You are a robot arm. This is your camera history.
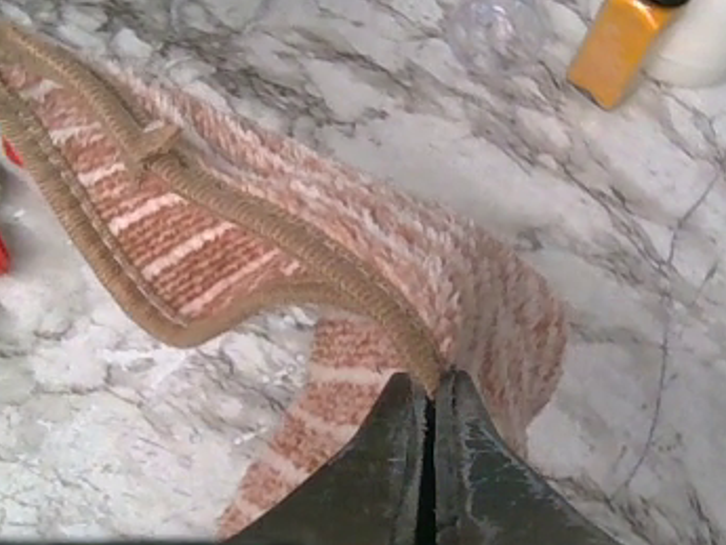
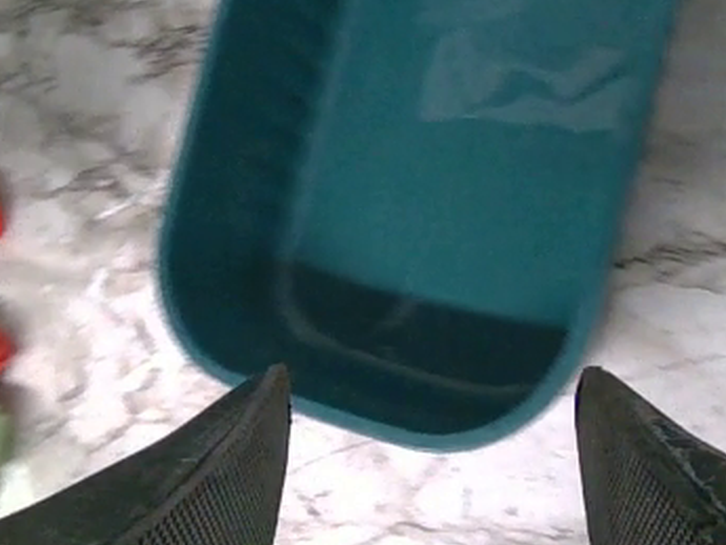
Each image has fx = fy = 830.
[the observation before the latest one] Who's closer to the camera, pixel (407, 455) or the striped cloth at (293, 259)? pixel (407, 455)
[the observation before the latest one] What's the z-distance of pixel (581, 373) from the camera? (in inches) 18.4
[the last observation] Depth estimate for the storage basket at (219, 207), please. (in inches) 12.8
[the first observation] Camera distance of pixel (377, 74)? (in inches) 21.7
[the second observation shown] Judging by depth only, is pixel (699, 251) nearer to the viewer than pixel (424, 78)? yep
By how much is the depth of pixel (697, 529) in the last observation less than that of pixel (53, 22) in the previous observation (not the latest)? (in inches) 18.0
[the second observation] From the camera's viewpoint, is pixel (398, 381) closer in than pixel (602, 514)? nope
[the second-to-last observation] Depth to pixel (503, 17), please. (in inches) 23.3
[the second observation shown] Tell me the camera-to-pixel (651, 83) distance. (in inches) 9.1
